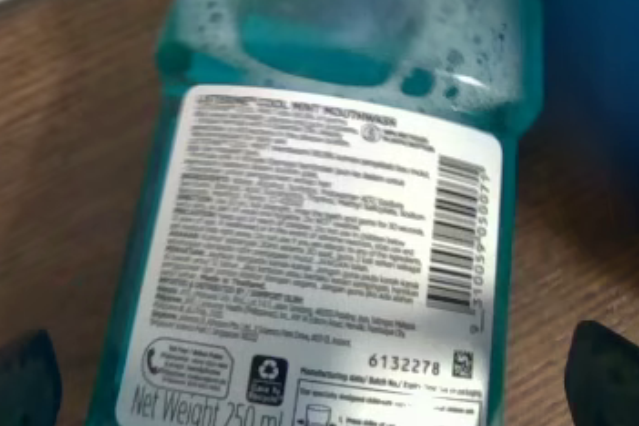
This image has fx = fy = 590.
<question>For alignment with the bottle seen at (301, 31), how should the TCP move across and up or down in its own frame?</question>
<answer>Left 2 mm, then up 47 mm</answer>
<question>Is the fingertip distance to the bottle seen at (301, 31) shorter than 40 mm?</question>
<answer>No</answer>
